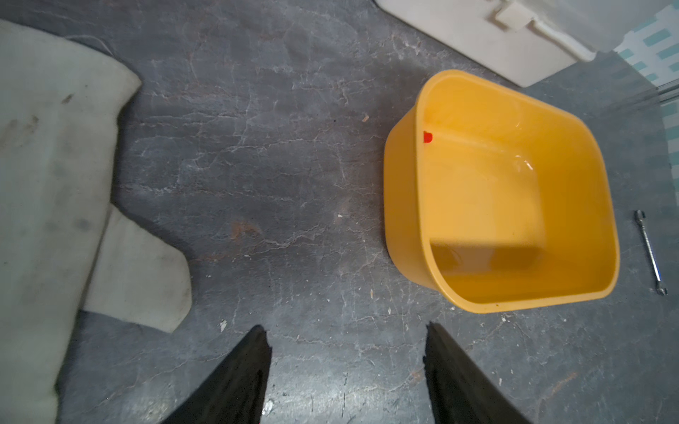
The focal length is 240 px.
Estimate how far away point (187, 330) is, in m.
0.146
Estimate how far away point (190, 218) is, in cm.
15.6
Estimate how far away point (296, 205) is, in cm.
18.4
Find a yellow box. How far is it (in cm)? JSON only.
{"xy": [500, 230], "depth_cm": 26.3}
